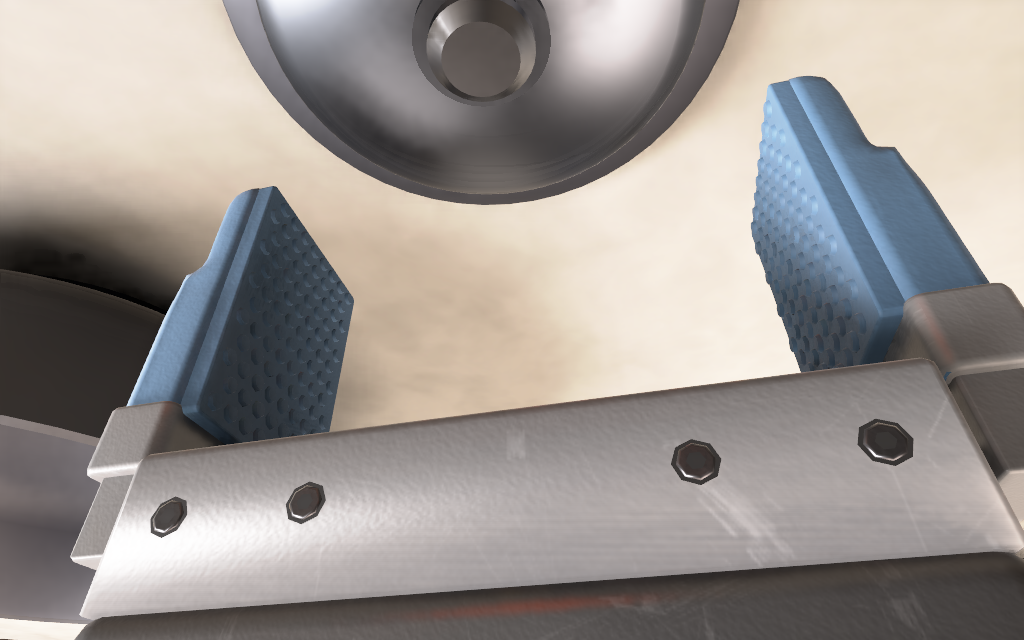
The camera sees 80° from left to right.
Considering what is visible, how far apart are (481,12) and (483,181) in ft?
0.204

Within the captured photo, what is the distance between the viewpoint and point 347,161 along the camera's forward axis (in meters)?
0.209

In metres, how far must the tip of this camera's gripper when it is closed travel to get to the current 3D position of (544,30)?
0.057

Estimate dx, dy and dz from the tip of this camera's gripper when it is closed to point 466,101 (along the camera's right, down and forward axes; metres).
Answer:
(-0.016, -0.038, 0.042)

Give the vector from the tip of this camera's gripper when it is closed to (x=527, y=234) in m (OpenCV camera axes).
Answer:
(0.004, -0.012, 0.122)

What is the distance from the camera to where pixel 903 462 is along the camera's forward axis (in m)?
0.057

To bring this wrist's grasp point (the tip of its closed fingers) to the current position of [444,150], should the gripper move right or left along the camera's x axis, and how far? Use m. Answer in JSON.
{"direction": "left", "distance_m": 0.024}

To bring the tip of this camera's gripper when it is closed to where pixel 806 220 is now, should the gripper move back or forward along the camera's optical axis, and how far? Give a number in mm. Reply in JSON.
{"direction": "back", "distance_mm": 35}

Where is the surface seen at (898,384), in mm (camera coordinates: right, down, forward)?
(39, 7, 62)

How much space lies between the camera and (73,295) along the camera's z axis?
22.2 cm

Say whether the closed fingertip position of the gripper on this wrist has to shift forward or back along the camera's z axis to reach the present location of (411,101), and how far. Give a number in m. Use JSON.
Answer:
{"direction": "forward", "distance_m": 0.046}

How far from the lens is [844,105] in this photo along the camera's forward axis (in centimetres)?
9.8

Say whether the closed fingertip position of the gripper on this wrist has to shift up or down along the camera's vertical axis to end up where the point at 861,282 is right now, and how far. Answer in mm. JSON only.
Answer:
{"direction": "down", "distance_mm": 19}

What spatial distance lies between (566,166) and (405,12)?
68 millimetres

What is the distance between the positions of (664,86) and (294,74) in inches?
4.19

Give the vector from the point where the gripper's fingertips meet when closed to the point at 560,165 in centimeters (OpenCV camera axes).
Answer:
(1.3, -2.6, 6.7)

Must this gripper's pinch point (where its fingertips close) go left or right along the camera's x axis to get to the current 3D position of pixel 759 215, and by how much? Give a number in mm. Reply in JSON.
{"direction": "right", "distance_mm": 47}

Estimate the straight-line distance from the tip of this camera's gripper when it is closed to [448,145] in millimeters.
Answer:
70

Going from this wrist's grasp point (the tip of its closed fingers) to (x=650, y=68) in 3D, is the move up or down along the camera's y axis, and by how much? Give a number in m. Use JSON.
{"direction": "up", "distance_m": 0.047}

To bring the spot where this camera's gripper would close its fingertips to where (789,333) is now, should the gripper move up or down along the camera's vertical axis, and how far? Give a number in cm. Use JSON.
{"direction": "down", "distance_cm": 2.6}
